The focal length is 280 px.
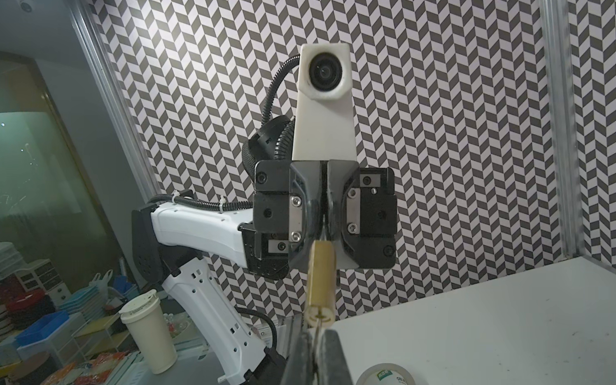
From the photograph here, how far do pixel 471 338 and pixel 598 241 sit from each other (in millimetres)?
422

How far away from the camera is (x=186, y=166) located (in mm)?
697

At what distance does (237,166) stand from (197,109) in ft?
0.518

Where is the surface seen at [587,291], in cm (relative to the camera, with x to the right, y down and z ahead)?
(57.2, 18.8, 55.0)

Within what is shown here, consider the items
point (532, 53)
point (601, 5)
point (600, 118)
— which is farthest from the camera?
point (532, 53)

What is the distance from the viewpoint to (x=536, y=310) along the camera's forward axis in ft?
1.805

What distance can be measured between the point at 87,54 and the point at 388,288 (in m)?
0.915

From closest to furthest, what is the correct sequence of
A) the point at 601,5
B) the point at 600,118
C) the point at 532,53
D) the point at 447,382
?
the point at 447,382 → the point at 601,5 → the point at 600,118 → the point at 532,53

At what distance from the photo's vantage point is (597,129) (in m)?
0.585

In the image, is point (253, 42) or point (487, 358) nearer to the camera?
point (487, 358)

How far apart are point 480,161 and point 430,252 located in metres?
0.250

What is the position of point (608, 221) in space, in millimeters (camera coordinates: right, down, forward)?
(684, 58, 613)

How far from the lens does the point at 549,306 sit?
21.59 inches

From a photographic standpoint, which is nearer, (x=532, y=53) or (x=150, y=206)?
(x=150, y=206)

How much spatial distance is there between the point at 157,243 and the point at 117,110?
415 millimetres

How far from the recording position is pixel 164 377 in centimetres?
70.9

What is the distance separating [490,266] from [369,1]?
27.29 inches

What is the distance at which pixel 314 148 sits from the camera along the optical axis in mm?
200

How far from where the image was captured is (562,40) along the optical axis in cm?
59.3

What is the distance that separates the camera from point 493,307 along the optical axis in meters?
0.593

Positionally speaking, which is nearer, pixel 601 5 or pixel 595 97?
pixel 601 5

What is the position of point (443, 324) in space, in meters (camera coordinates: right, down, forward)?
(0.295, 0.269, 0.594)

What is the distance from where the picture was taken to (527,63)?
626mm
